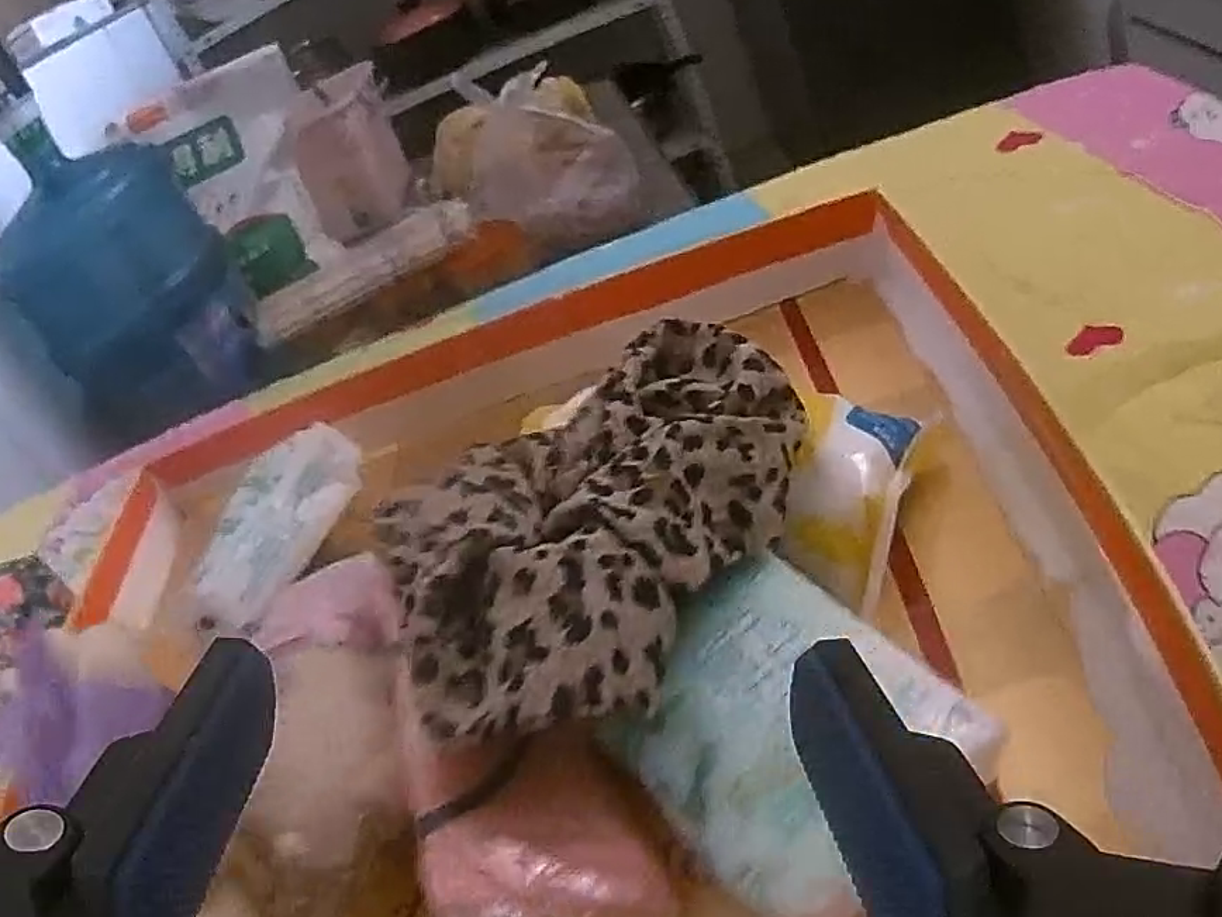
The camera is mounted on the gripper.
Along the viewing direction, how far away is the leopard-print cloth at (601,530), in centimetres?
The leopard-print cloth at (601,530) sits about 16 centimetres away.
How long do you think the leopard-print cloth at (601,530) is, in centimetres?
About 10 centimetres.
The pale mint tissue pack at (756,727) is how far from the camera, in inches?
Around 6 inches.
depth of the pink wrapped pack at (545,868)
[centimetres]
Maybe 14 centimetres.
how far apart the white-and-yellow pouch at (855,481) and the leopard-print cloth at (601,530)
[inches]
2 inches or so.
